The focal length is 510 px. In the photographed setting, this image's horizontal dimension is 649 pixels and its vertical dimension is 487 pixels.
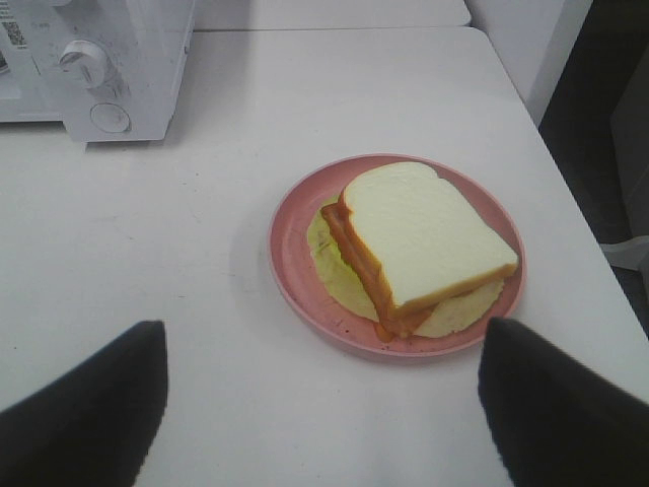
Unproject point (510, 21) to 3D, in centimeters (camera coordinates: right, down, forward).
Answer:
(22.6, -24.5, 62.1)

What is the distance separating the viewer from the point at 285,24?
699mm

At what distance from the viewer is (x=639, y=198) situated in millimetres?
1370

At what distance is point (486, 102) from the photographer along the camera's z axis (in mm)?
593

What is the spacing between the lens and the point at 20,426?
0.241 feet

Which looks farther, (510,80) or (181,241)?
(510,80)

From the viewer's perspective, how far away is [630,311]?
0.42 m

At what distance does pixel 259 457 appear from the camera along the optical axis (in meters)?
0.34

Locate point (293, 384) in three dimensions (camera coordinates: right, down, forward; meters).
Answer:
(-0.023, 0.116, 0.370)

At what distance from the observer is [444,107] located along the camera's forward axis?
1.925ft

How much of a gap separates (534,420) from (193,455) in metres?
0.30

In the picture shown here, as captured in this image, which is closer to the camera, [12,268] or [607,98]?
[12,268]

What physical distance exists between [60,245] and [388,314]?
0.30 m

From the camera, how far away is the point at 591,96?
5.844ft

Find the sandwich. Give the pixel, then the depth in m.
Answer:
(421, 245), 0.386 m

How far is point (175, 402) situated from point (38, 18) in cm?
32.2

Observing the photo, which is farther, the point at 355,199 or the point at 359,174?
the point at 359,174
